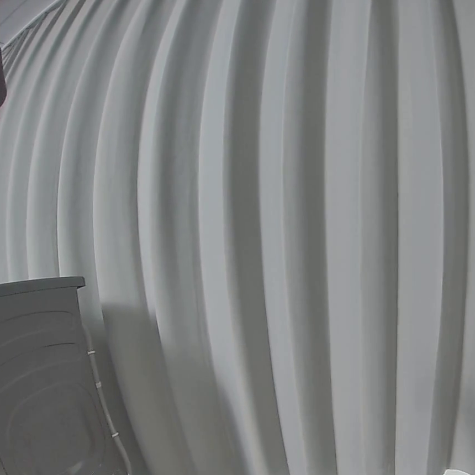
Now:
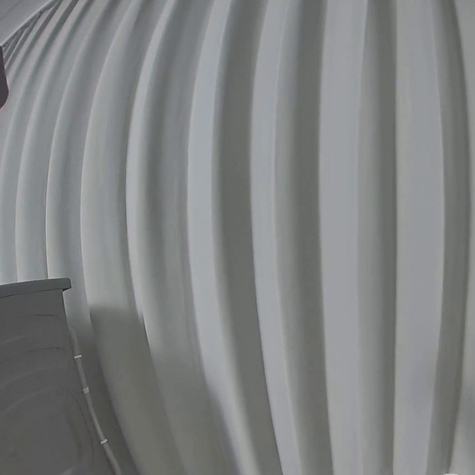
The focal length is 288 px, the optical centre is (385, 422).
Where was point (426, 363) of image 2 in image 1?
[428, 360]
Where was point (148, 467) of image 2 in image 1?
[157, 460]
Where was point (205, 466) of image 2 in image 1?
[214, 459]
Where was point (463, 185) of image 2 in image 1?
[463, 191]
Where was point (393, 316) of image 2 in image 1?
[396, 315]
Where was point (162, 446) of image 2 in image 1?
[170, 440]
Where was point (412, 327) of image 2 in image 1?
[414, 327]
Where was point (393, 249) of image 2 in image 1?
[396, 252]
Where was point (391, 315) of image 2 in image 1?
[394, 315]
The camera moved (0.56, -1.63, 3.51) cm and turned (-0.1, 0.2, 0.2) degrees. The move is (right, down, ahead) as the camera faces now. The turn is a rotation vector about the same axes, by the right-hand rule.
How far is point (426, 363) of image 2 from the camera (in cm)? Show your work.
Same point in image 1: (428, 360)
Lens distortion: small
Corrected for the turn = (428, 360) rotated by (0.1, -0.2, -0.2) degrees = (427, 359)
Disparity in y = 359 − 363 = -4 px, too small to triangulate
Depth by eye ≈ 79.8 cm
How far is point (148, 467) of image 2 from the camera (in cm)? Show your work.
Same point in image 1: (157, 460)
Lens distortion: too large to triangulate
Depth by eye ≈ 82.8 cm
